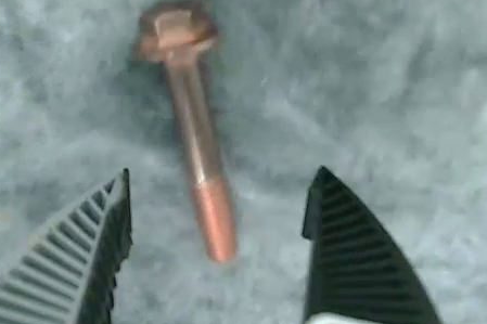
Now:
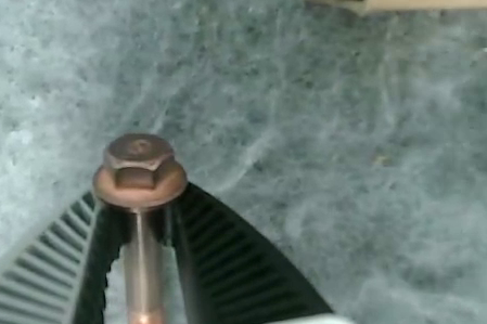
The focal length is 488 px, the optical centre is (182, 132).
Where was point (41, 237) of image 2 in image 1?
on the gripper
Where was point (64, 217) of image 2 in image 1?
on the gripper
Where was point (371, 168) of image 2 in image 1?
out of view
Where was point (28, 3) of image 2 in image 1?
out of view
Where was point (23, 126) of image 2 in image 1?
out of view
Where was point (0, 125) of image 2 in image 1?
out of view
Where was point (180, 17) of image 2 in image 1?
out of view
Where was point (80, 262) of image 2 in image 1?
on the gripper
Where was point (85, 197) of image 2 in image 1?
on the gripper
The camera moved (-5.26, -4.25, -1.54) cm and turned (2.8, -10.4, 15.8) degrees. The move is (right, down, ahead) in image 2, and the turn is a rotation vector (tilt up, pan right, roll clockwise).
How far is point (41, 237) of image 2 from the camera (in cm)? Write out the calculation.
In image 1: it moves with the camera, so can't triangulate
Depth by eye: about 10.2 cm
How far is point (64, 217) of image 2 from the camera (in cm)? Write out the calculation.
In image 1: it moves with the camera, so can't triangulate
Depth by eye: about 10.9 cm
